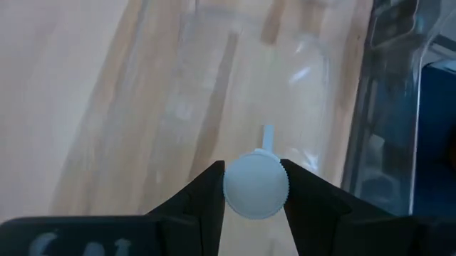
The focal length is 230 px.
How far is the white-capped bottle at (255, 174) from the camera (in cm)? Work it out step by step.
True span ~ 2.3 cm
Opposite edges: (223, 184), (282, 167)
Span in the image = sqrt((282 - 223)**2 + (184 - 167)**2) = 61 px
Distance = focal length * true span / span in the image = 230 * 2.3 / 61 = 8.7 cm
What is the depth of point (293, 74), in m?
0.222
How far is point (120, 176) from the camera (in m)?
0.178
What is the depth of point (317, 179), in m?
0.082
